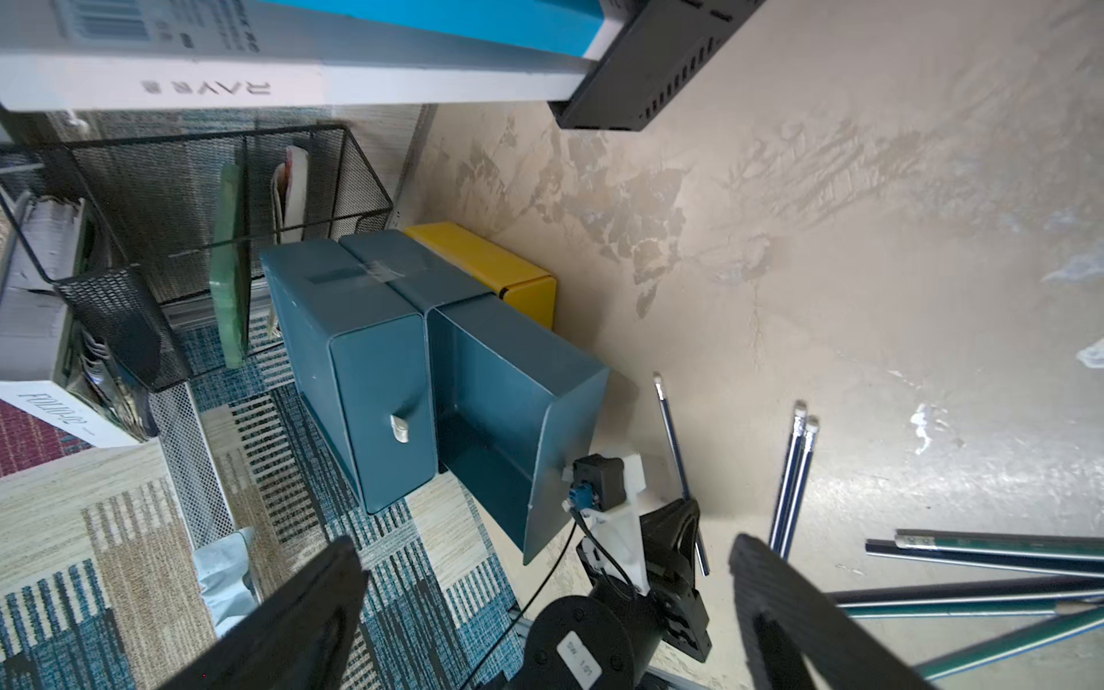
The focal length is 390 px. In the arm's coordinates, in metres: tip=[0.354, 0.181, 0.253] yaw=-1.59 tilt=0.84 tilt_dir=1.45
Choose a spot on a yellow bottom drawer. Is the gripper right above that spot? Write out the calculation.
Yellow bottom drawer: pixel (496, 262)
Where the gripper would land: (832, 325)
Offset right in the image ≈ -0.291 m
Offset up in the image ≈ -0.001 m
Image right, in the arm's axes = (cos(yaw), sin(yaw)) = (cos(-1.59), sin(-1.59)) = (-0.019, -1.000)
Image up, in the arm's axes = (-sin(yaw), cos(yaw)) = (1.000, -0.019)
Move = offset right * image right + offset up * image up = -0.291 * (-0.019, -1.000) + (-0.001) * (1.000, -0.019) = (0.005, 0.291) m
New position = tip + move = (0.354, 0.181) + (0.005, 0.291) = (0.359, 0.472) m
Distance to move = sqrt(0.005^2 + 0.291^2) = 0.291 m
Lined up (within 0.02 m)? 0.291 >= 0.02, so no
